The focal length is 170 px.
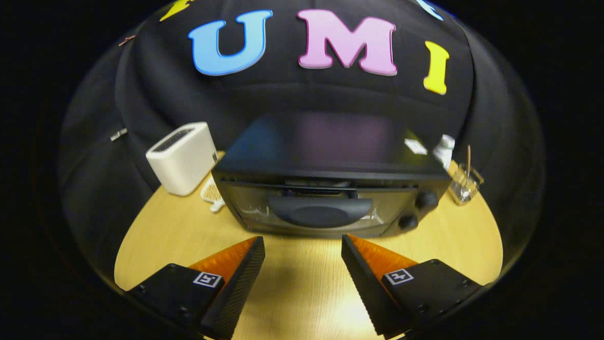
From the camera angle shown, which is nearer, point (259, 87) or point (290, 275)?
point (290, 275)

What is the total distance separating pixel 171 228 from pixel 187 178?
6.25 inches

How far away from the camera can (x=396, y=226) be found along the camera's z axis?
24.5 cm

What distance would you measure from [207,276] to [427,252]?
369 mm

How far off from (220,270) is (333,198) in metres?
0.143

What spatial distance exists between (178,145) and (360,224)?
0.438 metres

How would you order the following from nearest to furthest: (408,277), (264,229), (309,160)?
1. (408,277)
2. (309,160)
3. (264,229)

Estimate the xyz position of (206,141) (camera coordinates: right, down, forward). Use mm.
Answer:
(-280, -96, 432)

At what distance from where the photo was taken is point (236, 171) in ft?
0.613

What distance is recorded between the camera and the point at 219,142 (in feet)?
2.321

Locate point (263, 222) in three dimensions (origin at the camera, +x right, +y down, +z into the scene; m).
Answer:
(-0.063, 0.099, 0.261)

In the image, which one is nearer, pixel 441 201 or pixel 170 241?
pixel 170 241

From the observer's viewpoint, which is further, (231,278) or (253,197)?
(253,197)

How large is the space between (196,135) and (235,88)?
30.7 centimetres

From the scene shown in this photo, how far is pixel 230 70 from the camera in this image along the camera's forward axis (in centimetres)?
49.6

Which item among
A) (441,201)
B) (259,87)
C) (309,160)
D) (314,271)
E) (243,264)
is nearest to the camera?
(243,264)

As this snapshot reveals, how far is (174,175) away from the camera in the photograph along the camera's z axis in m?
0.336

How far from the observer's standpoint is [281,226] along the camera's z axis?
265 millimetres

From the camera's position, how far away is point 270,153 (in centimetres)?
21.2

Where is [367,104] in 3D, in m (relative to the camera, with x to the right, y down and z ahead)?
(0.266, -0.309, 0.606)

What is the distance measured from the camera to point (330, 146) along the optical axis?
0.223 metres

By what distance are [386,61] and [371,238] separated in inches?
27.91

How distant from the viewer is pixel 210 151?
0.461 m
